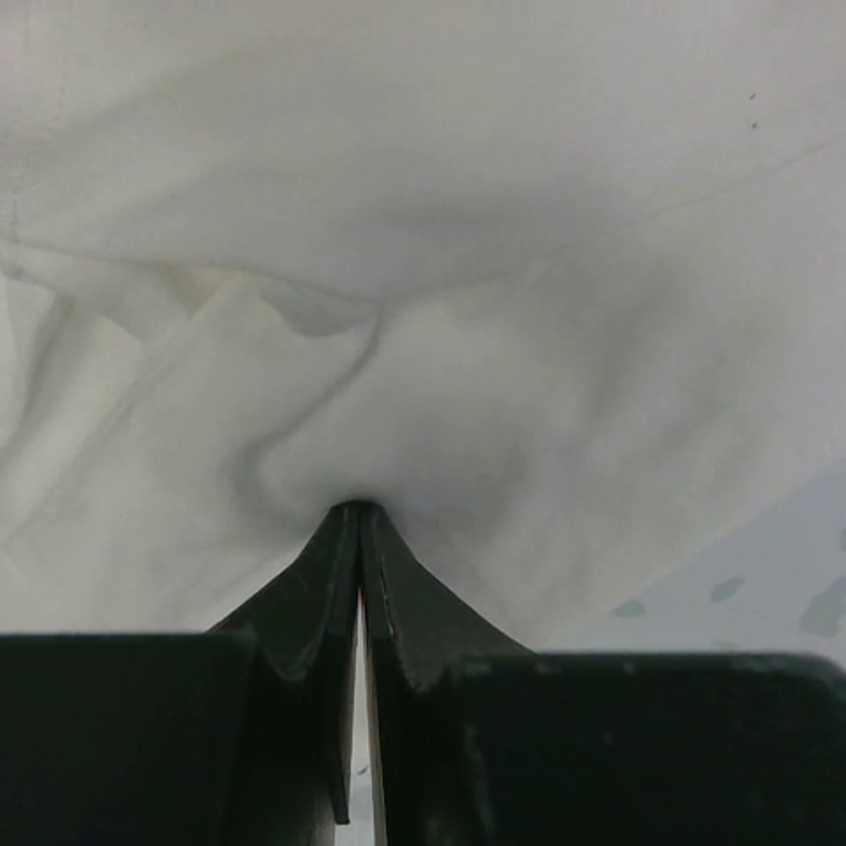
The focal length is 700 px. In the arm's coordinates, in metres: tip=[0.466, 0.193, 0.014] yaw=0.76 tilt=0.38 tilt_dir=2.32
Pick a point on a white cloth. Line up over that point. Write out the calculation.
White cloth: at (545, 277)
Spot straight below the gripper: (358, 517)
Offset right in the image ≈ 0.032 m
Offset up in the image ≈ 0.054 m
Image right, in the arm's axes = (cos(yaw), sin(yaw)) = (cos(0.76), sin(0.76)) = (0.725, 0.689)
Image up, in the arm's axes = (-sin(yaw), cos(yaw)) = (-0.689, 0.725)
Move = offset right × image right + offset up × image up = 0.032 × (0.725, 0.689) + 0.054 × (-0.689, 0.725) = (-0.014, 0.061) m
Goal = tip + move = (0.466, 0.193) + (-0.014, 0.061) = (0.452, 0.254) m
Length of the move = √((-0.014)² + 0.061²) = 0.063 m
Lined up to begin with (within 0.02 m)? 0.063 ≥ 0.02, so no
